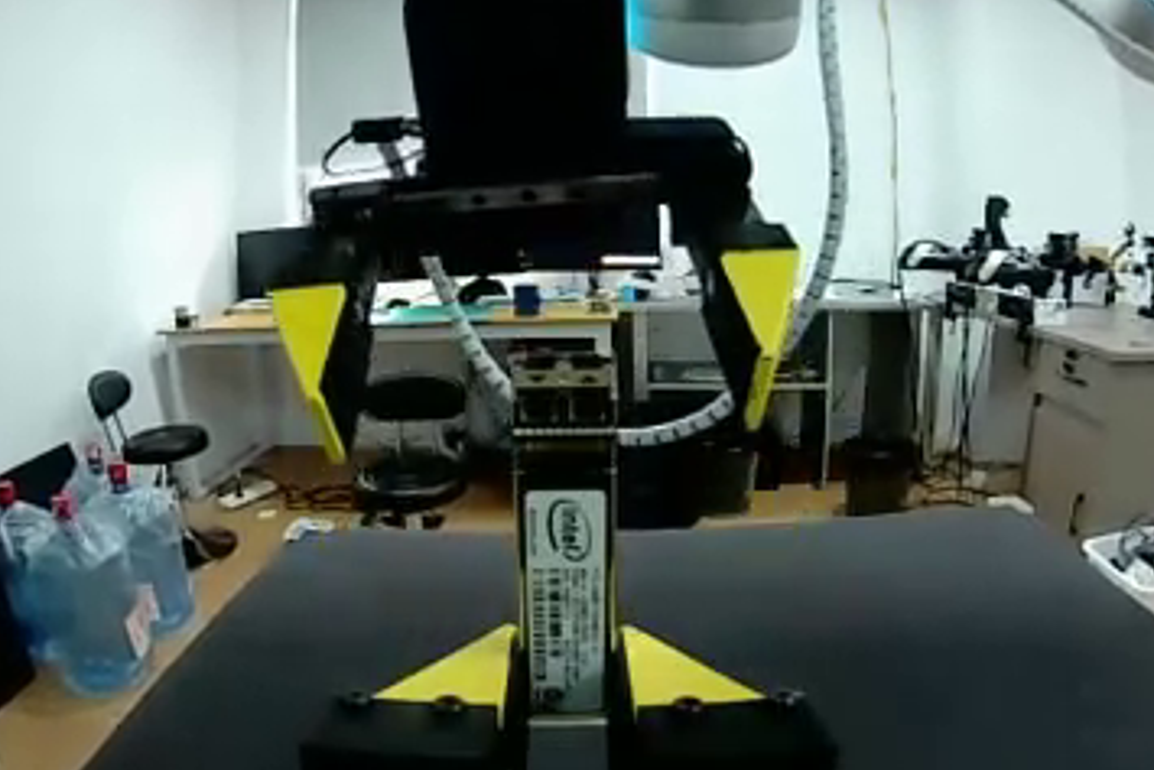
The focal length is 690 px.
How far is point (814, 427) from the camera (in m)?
2.611
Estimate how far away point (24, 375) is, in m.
1.694
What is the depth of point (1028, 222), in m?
2.485
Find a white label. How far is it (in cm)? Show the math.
Location: (567, 521)
Opposite edges: (524, 601), (606, 601)
Size in the image = 606 - 524 = 82 px
Physical size ≈ 1.5 cm
Depth = focal length × physical size / size in the image = 690 × 1.5 / 82 = 12.6 cm
